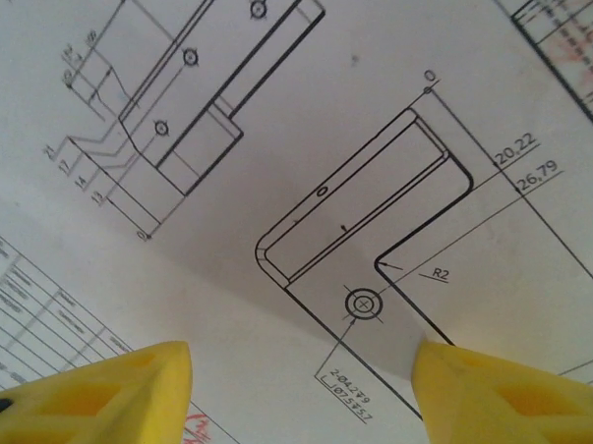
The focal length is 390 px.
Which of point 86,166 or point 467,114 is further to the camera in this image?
point 86,166

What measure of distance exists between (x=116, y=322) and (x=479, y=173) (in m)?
0.098

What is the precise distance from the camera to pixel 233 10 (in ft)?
0.230

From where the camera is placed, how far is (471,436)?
6.6 centimetres

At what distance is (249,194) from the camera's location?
84 mm

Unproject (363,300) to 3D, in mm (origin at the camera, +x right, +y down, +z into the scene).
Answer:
(15, 18, 88)

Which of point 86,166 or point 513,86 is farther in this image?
point 86,166

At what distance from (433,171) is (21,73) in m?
0.090

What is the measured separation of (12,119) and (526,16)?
107 mm

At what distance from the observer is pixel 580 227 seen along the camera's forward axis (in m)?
0.072

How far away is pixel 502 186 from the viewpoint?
7.3cm

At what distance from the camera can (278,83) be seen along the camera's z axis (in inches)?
2.90

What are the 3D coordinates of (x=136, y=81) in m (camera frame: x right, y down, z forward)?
(-0.033, -0.029, 0.079)

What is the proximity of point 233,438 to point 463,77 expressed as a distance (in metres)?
0.113

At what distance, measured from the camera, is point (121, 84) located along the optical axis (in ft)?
0.263

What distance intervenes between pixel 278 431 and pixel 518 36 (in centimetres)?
11.1

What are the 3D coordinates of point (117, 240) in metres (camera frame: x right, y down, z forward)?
(-0.044, 0.004, 0.096)

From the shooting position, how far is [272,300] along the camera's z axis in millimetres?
93

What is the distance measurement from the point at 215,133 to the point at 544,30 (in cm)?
6.2

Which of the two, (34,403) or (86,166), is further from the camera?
(86,166)

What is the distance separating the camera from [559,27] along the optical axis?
0.201 feet
